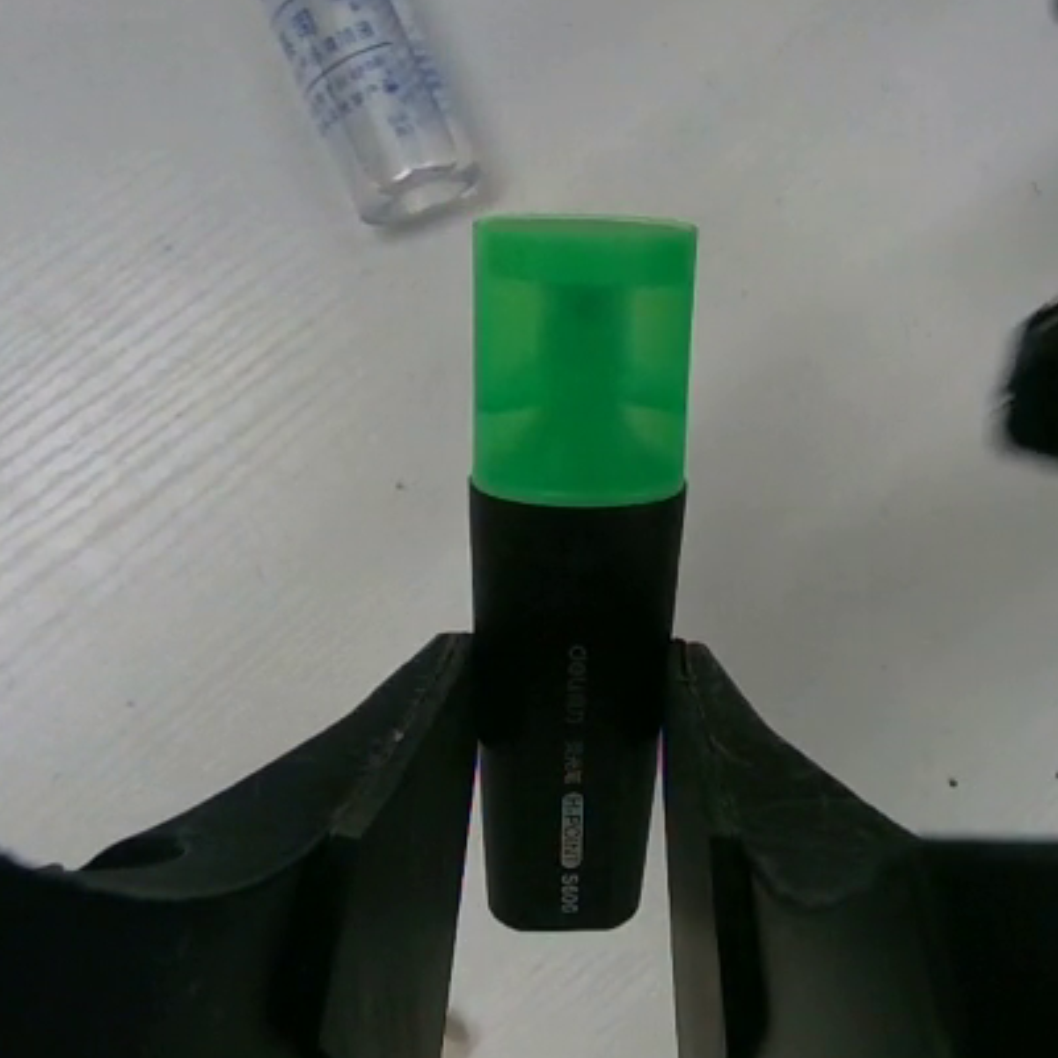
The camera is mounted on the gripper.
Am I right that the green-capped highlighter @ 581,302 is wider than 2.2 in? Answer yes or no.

no

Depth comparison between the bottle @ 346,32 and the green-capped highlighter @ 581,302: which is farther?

bottle

